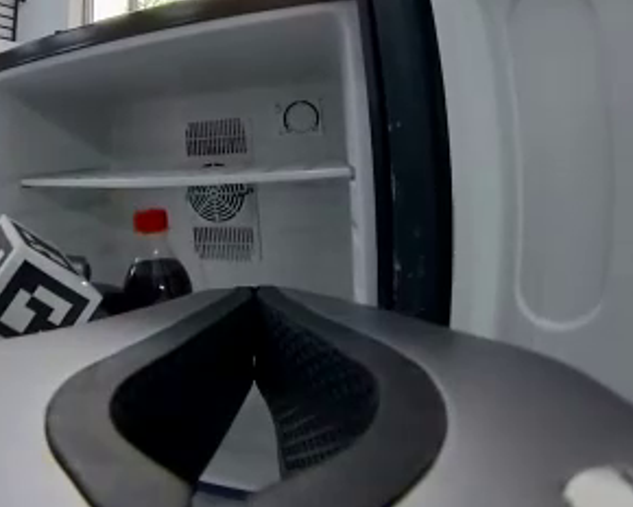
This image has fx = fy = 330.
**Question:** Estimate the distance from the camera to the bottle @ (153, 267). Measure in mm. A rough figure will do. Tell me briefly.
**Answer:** 271 mm or so.

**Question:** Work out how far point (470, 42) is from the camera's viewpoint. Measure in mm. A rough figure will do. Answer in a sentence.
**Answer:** Its depth is about 112 mm.

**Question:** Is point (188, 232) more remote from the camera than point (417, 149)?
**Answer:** Yes

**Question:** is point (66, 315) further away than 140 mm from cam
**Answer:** Yes

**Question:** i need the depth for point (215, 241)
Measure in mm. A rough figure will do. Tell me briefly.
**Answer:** Around 459 mm.

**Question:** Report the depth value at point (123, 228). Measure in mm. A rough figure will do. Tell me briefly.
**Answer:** 461 mm or so.

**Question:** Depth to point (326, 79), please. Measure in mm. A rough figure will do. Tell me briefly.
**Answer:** 359 mm.

